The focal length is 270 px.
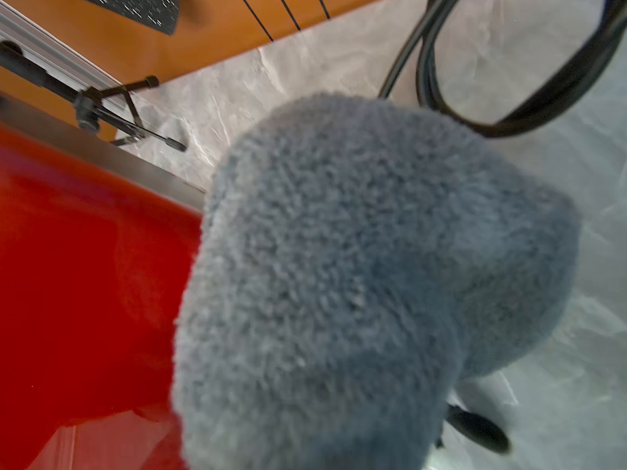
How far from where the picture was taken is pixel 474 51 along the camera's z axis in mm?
186

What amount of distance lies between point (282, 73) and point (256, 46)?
0.310 ft

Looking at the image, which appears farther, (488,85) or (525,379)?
(488,85)

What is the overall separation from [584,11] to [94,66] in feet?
1.89

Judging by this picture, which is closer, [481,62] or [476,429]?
[476,429]

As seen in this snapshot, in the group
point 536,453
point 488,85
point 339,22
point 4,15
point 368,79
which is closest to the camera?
point 536,453

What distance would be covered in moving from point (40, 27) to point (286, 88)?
402 mm

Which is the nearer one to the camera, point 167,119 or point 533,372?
point 533,372

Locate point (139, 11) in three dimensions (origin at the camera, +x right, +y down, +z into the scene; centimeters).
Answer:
(-16.9, -20.3, 23.7)

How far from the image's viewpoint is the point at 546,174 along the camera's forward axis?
0.506 ft

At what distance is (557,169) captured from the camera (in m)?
0.15

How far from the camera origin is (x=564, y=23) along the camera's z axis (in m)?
0.17

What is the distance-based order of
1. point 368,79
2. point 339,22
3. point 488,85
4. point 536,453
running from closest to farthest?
point 536,453 → point 488,85 → point 368,79 → point 339,22

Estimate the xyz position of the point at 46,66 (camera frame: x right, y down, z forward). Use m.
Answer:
(-0.414, -0.244, 0.360)

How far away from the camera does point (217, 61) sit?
0.35m

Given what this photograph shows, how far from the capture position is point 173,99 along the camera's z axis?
1.155 ft

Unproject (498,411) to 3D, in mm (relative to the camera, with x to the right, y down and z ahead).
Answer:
(85, 77, 140)

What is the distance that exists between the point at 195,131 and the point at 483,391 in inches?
13.29

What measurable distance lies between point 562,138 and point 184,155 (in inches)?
12.85

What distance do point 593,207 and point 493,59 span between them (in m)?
0.10

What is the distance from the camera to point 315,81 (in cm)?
23.9

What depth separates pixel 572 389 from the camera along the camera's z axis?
0.434ft

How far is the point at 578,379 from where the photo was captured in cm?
13.2
